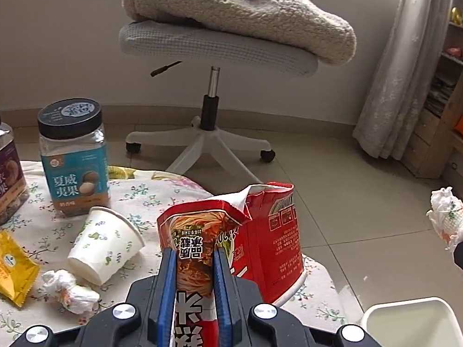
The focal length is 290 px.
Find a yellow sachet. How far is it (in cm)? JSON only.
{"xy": [4, 268], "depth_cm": 31.2}
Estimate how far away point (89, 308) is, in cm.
28.7
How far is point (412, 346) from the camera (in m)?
0.361
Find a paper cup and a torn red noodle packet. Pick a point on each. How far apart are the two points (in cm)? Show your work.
Paper cup: at (104, 247), depth: about 32.0 cm
Torn red noodle packet: at (247, 242), depth: about 16.6 cm
Difference in the image plane: about 14.4 cm
Depth difference = 32.0 - 16.6 = 15.4 cm
Straight-line distance = sqrt(difference in the image plane^2 + depth difference^2) = sqrt(14.4^2 + 15.4^2) = 21.1 cm
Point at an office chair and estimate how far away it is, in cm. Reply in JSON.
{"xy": [214, 39], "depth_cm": 54.7}
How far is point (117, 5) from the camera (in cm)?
97.2
